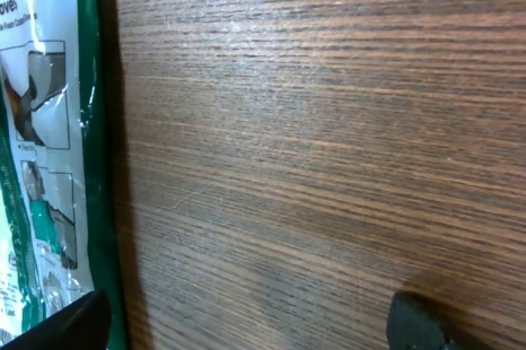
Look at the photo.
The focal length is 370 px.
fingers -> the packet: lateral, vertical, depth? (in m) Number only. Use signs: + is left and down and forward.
(0.091, -0.068, 0.078)
